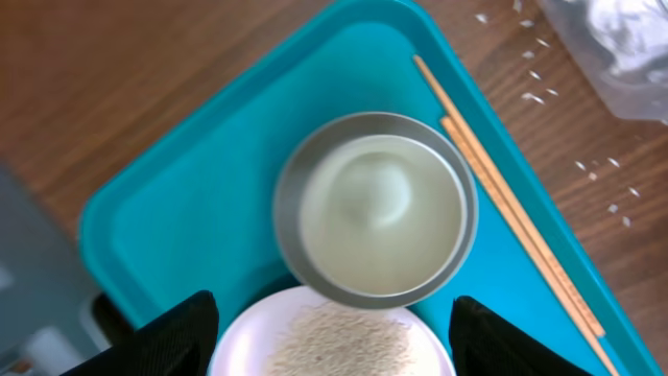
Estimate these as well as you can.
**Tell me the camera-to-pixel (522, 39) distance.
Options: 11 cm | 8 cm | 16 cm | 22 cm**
22 cm

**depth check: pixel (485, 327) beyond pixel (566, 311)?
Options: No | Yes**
No

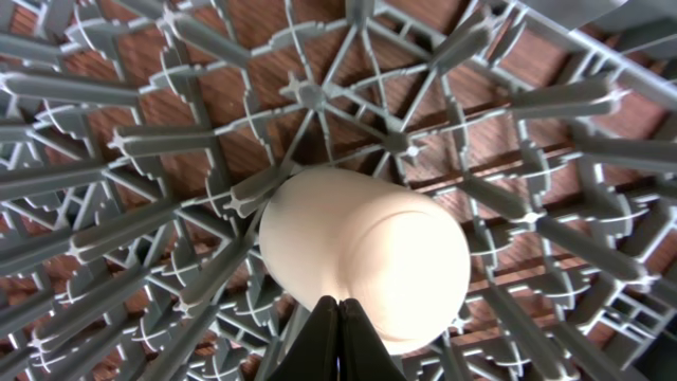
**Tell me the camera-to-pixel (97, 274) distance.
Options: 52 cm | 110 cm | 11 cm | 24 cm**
24 cm

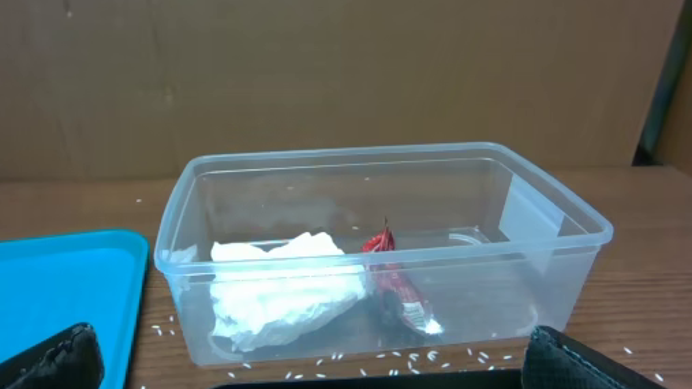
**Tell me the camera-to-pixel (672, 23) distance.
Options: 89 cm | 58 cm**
58 cm

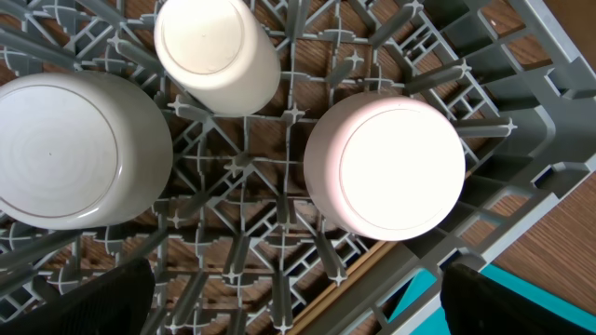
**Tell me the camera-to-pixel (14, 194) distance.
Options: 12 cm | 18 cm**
18 cm

